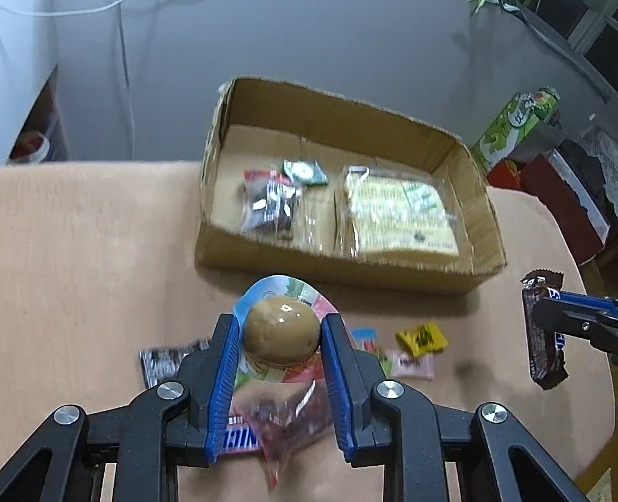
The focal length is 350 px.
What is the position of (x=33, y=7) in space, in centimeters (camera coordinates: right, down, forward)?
(-41.0, -36.8, 29.9)

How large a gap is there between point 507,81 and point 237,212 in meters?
0.841

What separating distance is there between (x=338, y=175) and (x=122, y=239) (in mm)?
206

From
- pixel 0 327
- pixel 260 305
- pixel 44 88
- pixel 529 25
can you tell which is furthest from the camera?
pixel 529 25

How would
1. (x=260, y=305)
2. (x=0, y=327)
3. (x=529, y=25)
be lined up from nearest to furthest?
(x=260, y=305), (x=0, y=327), (x=529, y=25)

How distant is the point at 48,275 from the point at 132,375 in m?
0.097

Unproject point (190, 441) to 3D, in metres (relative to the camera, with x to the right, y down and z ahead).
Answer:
(-0.025, 0.042, 0.064)

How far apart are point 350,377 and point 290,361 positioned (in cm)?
3.0

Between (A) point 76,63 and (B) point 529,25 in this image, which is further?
(B) point 529,25

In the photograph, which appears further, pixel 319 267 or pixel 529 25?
pixel 529 25

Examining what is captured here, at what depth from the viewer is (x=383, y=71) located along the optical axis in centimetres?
66.9

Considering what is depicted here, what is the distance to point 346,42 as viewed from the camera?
0.593 meters

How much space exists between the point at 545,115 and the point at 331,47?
0.603 metres

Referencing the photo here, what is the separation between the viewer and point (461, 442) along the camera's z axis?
0.219ft

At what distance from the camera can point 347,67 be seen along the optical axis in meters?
0.648

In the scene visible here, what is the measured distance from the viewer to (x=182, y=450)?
0.063 m

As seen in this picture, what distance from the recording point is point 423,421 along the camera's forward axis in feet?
0.225

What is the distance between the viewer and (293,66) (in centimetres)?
62.3

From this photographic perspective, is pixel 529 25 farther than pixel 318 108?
Yes

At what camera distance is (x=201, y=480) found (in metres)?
0.174

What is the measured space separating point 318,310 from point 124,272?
165 millimetres

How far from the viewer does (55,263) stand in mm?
205

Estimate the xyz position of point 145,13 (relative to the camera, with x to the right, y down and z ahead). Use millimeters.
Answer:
(-275, -410, 450)
